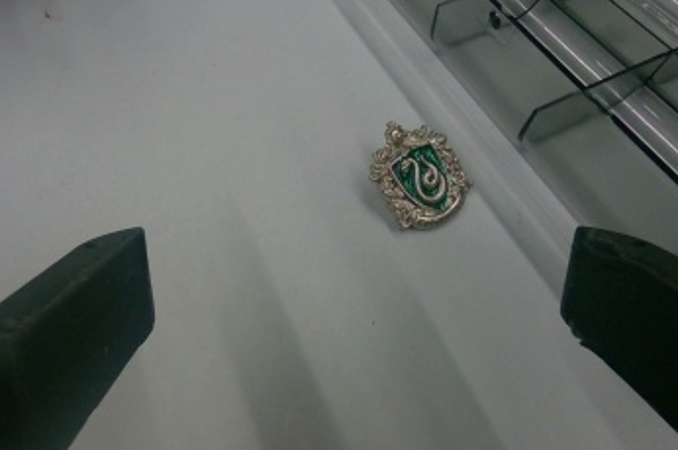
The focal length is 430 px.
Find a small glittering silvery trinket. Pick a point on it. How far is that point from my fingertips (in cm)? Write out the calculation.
Where the fingertips would meet: at (352, 239), depth ≈ 11.2 cm
Small glittering silvery trinket: at (418, 175), depth ≈ 15.0 cm
Ahead = object depth - fingertip depth = 15.0 - 11.2 = 3.8 cm
Right of the fingertips ≈ 2.6 cm
Down from the fingertips ≈ -2.0 cm
Distance = √(ahead² + right² + down²) = √(3.8² + 2.6² + (-2.0)²) = 5.0 cm
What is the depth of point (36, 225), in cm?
15.8
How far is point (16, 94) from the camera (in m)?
0.19
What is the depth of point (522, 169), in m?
0.16
